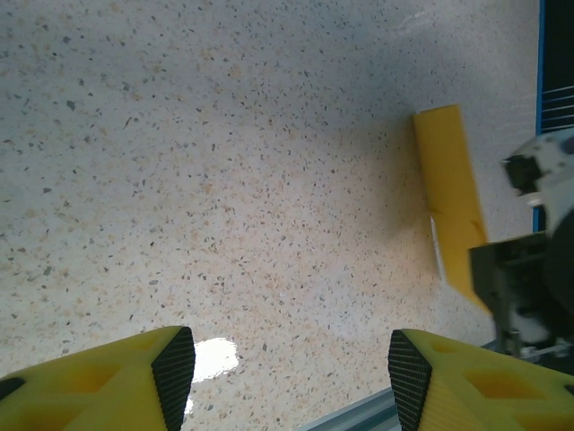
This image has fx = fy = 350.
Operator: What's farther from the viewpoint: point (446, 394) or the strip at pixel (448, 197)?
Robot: strip at pixel (448, 197)
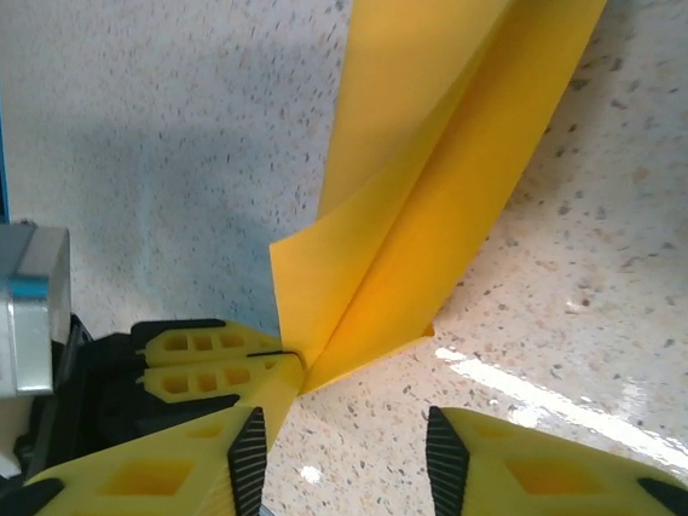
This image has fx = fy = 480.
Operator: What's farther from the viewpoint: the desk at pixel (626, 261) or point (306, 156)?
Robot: point (306, 156)
